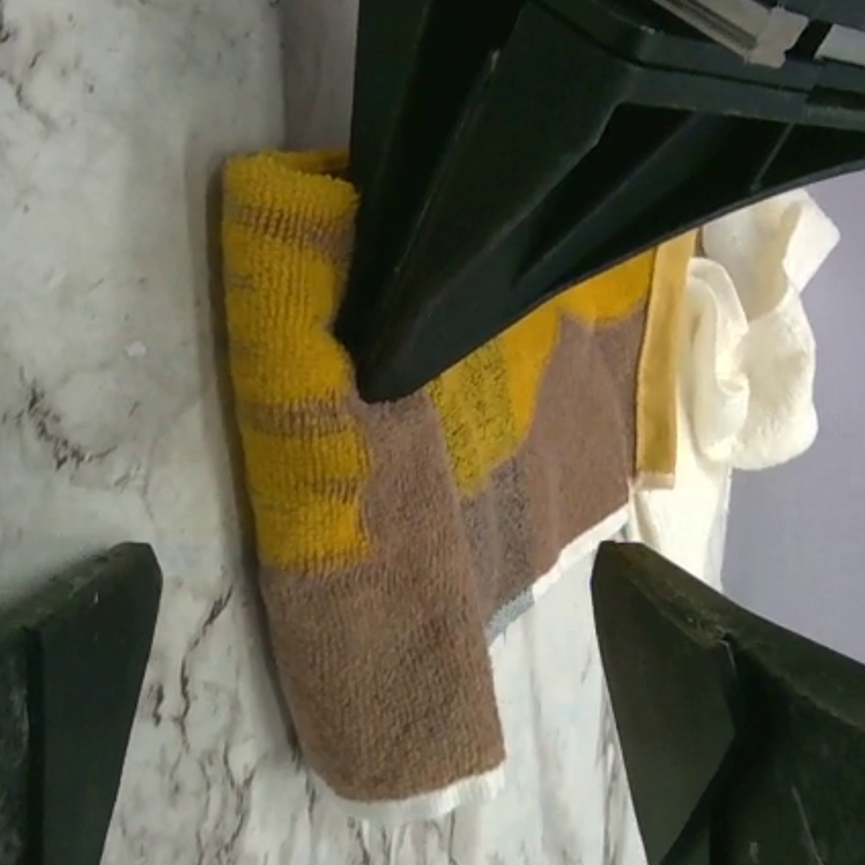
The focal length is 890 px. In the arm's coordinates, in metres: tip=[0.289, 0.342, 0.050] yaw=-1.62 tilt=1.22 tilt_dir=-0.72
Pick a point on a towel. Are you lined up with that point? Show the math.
Towel: at (435, 498)
Spot straight below the gripper: (206, 540)
Gap right in the picture ≈ 0.035 m
Gap up in the picture ≈ 0.006 m
Picture right, in the arm's axes = (cos(yaw), sin(yaw)) = (cos(-1.62), sin(-1.62)) = (-0.049, -0.999)
Picture up, in the arm's axes = (-sin(yaw), cos(yaw)) = (0.999, -0.049)
Move = gap right × picture right + gap up × picture up = 0.035 × (-0.049, -0.999) + 0.006 × (0.999, -0.049) = (0.004, -0.035) m
Target = tip + move = (0.289, 0.342) + (0.004, -0.035) = (0.293, 0.307) m
Length of the move = √(0.004² + (-0.035)²) = 0.035 m
Lined up (within 0.02 m)? 0.035 ≥ 0.02, so no
